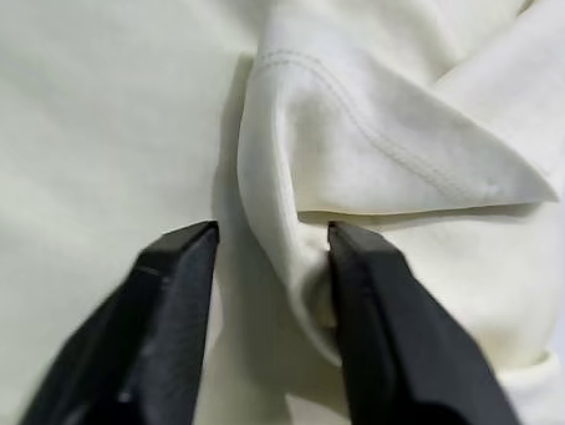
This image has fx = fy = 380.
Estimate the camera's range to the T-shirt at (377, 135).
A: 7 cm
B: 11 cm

B: 11 cm

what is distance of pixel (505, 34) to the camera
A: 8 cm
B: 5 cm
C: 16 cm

C: 16 cm

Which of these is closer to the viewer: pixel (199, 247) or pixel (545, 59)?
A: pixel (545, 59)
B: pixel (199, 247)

B: pixel (199, 247)

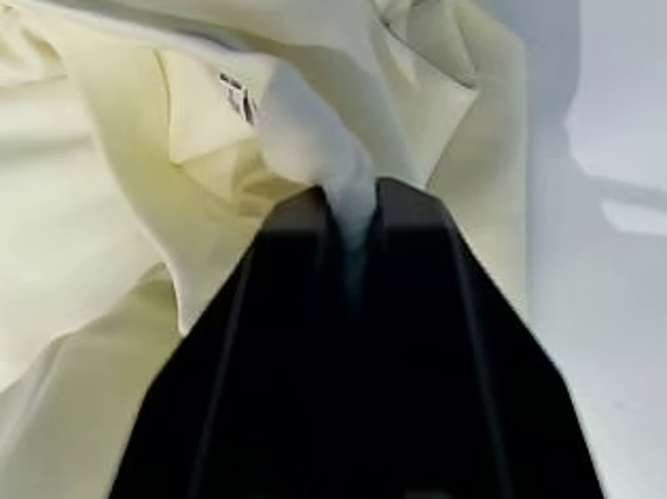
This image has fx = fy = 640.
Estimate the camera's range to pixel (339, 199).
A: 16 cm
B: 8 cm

B: 8 cm

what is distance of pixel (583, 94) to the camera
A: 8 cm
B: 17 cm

B: 17 cm

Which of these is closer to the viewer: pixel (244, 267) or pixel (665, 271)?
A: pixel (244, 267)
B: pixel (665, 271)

A: pixel (244, 267)

